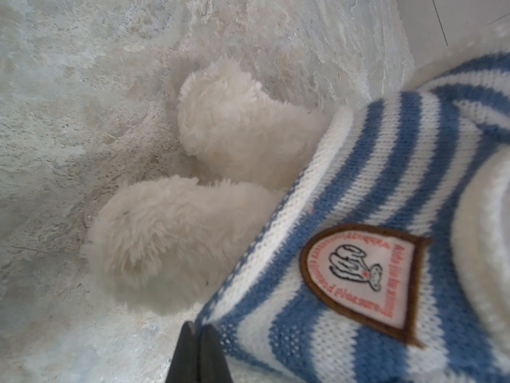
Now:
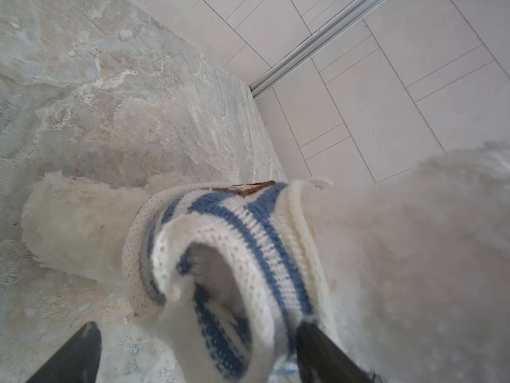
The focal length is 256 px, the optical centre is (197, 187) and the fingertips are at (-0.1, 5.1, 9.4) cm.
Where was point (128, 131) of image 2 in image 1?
[260, 25]
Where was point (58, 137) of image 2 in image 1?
[205, 31]
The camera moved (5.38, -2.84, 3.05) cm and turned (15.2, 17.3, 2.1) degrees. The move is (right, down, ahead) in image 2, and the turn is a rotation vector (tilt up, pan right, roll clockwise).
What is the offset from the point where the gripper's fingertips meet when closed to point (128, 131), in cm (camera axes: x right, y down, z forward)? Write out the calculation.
In image 1: (260, 25)
Lens distortion: small
Corrected for the turn = (260, 25) rotated by (-15.2, -17.3, -2.1) degrees = (174, 110)
Parallax in x = 174 − 128 = 46 px
Pixels from centre = 174 − 197 = -23 px
Depth = (focal length × move right − pixels from centre × move ahead) ÷ parallax = (256 × 5.38 − (-23) × 3.05) ÷ 46 = (1377.28 − (-70.15)) ÷ 46 = 1447.43 ÷ 46 = 31.5 cm
Right of the camera ≈ -8.5 cm
Down from the camera ≈ -6.4 cm
Offset = (right, down, depth) − fingertips = (-8.5, -6.4, 31.5) − (-0.1, 5.1, 9.4) = (-8.4, -11.5, 22.1) cm
Between the fingers? no
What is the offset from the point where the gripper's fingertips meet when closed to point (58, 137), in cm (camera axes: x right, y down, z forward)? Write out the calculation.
In image 1: (205, 31)
Lens distortion: small
Corrected for the turn = (205, 31) rotated by (-15.2, -17.3, -2.1) degrees = (125, 110)
Parallax in x = 125 − 58 = 67 px
Pixels from centre = 125 − 197 = -72 px
Depth = (focal length × move right − pixels from centre × move ahead) ÷ parallax = (256 × 5.38 − (-72) × 3.05) ÷ 67 = (1377.28 − (-219.6)) ÷ 67 = 1596.88 ÷ 67 = 23.8 cm
Right of the camera ≈ -12.9 cm
Down from the camera ≈ -4.4 cm
Offset = (right, down, depth) − fingertips = (-12.9, -4.4, 23.8) − (-0.1, 5.1, 9.4) = (-12.8, -9.5, 14.4) cm
Between the fingers? no
